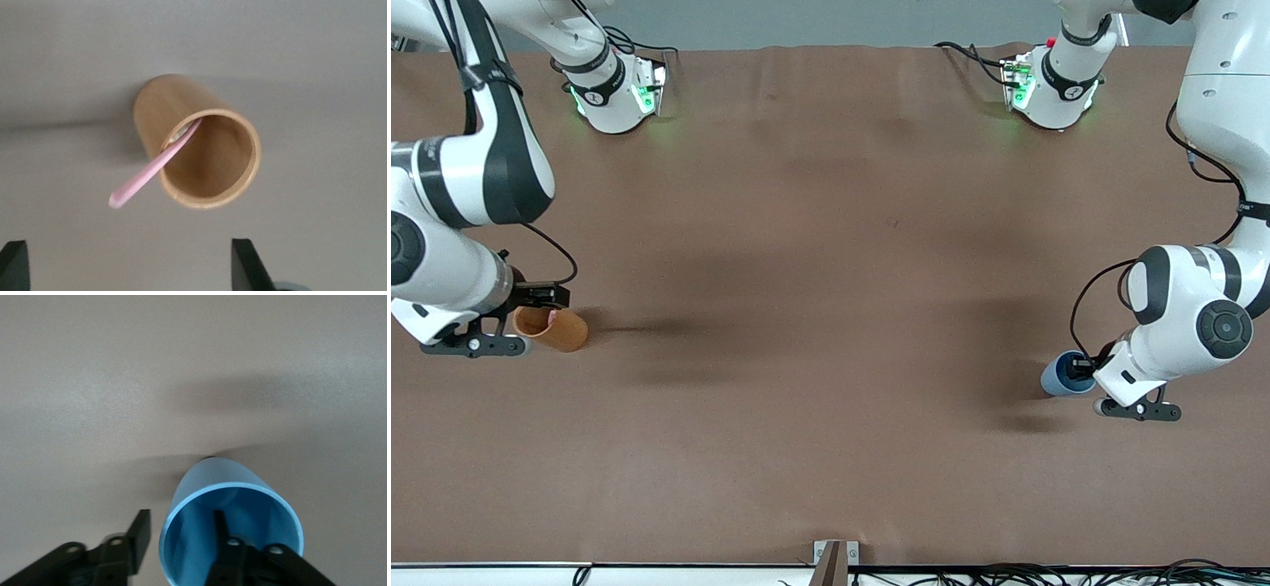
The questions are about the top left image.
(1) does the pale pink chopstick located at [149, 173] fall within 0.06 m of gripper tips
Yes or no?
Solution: no
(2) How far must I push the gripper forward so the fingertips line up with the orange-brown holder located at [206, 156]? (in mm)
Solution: 197
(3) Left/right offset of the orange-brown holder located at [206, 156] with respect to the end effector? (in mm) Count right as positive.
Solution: 59
